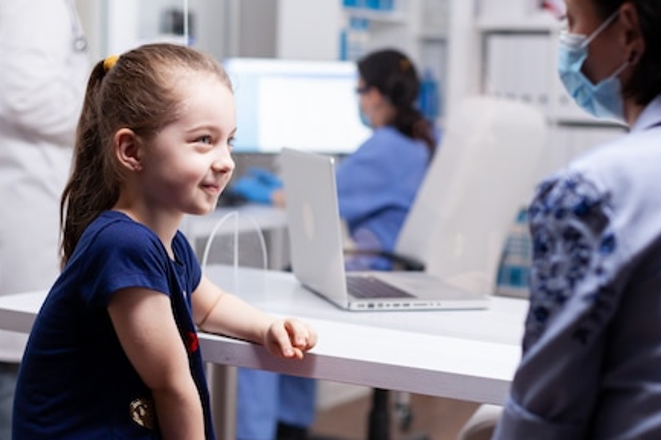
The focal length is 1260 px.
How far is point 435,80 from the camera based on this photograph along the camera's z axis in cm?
500

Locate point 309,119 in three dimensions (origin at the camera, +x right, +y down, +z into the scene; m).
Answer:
(-0.07, -0.31, 3.96)

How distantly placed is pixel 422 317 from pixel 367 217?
65.5 inches

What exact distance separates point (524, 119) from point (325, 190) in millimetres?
1437

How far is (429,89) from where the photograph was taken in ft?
16.3

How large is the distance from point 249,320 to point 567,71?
64cm

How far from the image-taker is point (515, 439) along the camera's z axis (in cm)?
106

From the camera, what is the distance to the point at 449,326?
6.17 ft

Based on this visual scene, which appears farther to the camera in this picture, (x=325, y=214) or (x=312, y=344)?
(x=325, y=214)

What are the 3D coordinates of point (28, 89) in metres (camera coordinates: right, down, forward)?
(-0.63, -0.27, 2.64)

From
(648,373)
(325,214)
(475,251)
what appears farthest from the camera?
(475,251)

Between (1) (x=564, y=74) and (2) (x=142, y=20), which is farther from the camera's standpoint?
(2) (x=142, y=20)

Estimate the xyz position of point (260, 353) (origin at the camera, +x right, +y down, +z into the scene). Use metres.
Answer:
(-0.10, 0.18, 1.71)

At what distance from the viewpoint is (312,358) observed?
1.64m

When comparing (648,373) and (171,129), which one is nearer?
(648,373)

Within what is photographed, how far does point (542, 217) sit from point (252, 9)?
379 centimetres

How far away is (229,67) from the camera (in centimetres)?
391

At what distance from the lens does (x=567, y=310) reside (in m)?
1.02

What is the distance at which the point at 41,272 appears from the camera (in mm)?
2728

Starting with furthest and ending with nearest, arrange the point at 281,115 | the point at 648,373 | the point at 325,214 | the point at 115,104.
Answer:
the point at 281,115 → the point at 325,214 → the point at 115,104 → the point at 648,373

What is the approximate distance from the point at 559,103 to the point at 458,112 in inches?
54.7

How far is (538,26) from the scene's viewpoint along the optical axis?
15.5 ft

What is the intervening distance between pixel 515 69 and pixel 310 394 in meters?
1.65
